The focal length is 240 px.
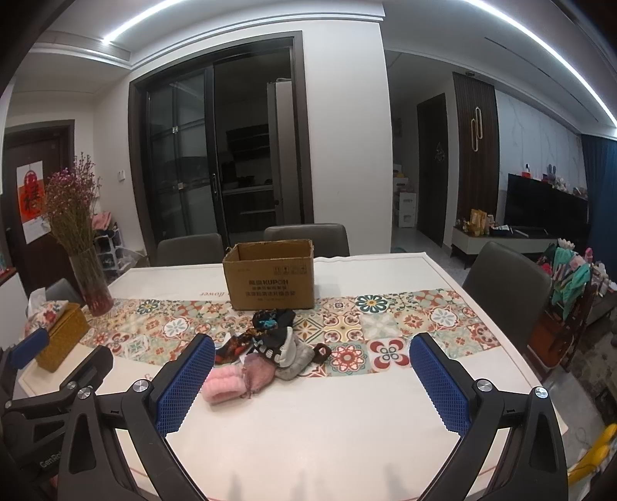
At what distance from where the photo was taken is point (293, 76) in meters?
1.291

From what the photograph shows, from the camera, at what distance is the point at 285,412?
0.351 metres

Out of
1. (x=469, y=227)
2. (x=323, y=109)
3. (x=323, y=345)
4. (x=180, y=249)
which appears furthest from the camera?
(x=469, y=227)

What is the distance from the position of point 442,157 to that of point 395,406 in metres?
3.192

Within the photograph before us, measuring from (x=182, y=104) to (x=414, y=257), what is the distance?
2029 millimetres

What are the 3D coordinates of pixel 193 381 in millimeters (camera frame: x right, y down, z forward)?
(-51, 50, 84)

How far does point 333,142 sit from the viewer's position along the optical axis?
148.6 centimetres

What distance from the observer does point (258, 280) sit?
1.959 ft

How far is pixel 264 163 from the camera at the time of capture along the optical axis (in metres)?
3.611

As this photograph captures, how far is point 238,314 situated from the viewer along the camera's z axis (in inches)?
24.73

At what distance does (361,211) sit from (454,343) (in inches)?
53.77

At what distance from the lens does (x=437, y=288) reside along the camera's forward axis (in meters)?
0.676

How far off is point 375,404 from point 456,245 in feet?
8.706

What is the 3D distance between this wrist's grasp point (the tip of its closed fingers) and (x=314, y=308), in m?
0.517

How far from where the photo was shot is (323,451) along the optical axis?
281mm

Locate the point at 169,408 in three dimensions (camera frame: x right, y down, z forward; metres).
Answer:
(-0.052, 0.052, 0.064)

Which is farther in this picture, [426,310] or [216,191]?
[216,191]

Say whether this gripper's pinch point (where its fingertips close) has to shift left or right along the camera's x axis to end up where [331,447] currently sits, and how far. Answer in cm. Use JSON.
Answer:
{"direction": "right", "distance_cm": 2.8}

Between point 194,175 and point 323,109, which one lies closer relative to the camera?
point 323,109

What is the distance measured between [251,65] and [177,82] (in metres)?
1.217

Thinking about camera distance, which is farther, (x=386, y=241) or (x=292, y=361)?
(x=386, y=241)

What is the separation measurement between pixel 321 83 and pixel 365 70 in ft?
1.131

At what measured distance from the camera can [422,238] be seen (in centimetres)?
326.1

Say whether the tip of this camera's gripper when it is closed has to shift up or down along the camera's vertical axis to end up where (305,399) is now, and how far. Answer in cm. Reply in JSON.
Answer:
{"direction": "down", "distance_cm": 20.3}

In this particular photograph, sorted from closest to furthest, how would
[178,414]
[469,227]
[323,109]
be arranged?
[178,414] → [323,109] → [469,227]

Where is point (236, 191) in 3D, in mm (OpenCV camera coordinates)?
(-1187, -1154, 3455)

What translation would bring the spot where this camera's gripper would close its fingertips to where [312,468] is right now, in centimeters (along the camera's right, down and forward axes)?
(-0.1, 26.0, 12.5)
